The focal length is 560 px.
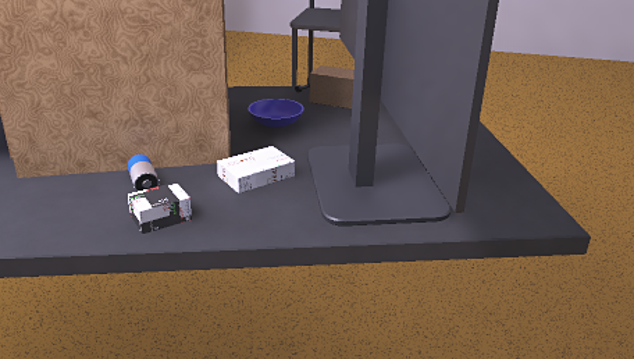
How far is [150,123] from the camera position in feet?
2.611

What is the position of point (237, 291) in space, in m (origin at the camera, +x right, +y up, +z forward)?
(-0.236, -0.329, 1.663)

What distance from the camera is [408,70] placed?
23.51 inches

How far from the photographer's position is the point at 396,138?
949mm

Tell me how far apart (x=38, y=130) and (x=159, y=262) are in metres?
0.282

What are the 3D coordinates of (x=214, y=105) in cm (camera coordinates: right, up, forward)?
(-14.8, 10.8, 80.4)

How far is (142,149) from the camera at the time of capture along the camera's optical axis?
2.664 ft

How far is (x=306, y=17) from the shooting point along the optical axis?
287.0 centimetres

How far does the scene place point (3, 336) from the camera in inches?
58.24

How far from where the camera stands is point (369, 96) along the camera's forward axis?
71.4cm

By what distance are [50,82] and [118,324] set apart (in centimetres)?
96.3

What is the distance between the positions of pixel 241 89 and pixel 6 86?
1.613 ft

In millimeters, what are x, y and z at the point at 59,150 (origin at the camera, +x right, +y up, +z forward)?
(-365, 41, 786)

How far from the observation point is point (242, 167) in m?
0.784

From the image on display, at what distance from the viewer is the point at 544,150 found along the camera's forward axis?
259.0 cm
